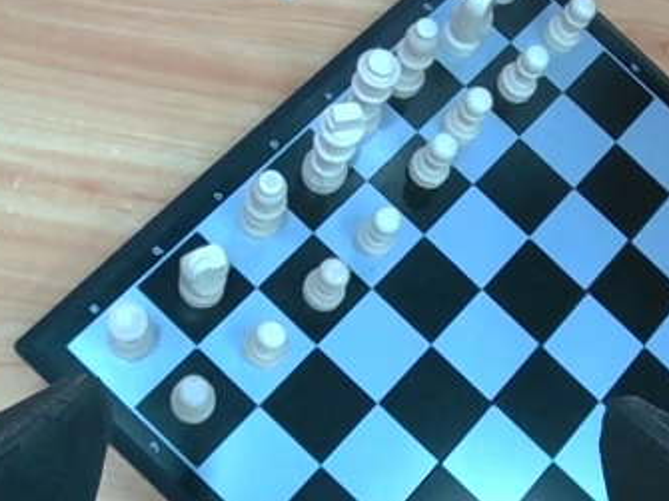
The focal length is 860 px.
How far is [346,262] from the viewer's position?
336 millimetres

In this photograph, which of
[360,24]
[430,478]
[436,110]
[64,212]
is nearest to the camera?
[430,478]

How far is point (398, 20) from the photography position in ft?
1.23

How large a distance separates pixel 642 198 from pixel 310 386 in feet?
0.54

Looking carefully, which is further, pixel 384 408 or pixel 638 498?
pixel 384 408

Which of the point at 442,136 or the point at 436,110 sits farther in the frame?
the point at 436,110

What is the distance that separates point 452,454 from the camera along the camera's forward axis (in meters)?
0.32

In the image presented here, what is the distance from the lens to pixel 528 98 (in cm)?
36.9

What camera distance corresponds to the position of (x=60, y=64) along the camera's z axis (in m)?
0.36

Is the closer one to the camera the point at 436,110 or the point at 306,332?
the point at 306,332

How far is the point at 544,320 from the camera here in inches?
13.50

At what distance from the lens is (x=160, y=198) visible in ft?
1.14

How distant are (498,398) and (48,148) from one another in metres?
0.20

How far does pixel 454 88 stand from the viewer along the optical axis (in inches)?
14.46

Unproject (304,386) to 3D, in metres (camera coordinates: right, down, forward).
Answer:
(-0.011, 0.051, 0.319)

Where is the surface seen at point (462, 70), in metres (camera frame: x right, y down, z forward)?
(0.055, -0.076, 0.370)

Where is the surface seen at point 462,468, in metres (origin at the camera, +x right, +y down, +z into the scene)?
(0.048, 0.082, 0.320)

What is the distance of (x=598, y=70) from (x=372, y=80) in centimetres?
12.6

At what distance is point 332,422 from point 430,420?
0.123 ft

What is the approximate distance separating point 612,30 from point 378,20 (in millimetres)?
108

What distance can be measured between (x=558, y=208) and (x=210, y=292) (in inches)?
5.89

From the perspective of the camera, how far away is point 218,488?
303 mm

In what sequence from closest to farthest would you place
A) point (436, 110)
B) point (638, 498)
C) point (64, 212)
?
point (638, 498) < point (64, 212) < point (436, 110)
